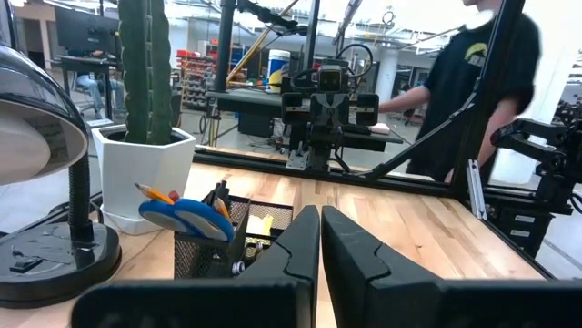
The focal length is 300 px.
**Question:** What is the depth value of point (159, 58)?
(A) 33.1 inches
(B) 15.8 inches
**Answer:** B

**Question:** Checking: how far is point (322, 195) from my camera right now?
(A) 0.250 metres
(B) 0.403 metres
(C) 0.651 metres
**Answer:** C

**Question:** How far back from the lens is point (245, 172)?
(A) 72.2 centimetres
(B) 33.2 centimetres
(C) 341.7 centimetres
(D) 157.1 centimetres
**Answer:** A

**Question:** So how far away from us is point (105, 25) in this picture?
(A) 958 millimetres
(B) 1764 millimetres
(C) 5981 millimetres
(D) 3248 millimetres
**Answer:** D

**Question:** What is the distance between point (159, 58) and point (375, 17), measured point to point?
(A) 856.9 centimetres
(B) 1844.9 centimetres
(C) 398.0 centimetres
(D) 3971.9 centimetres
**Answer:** C

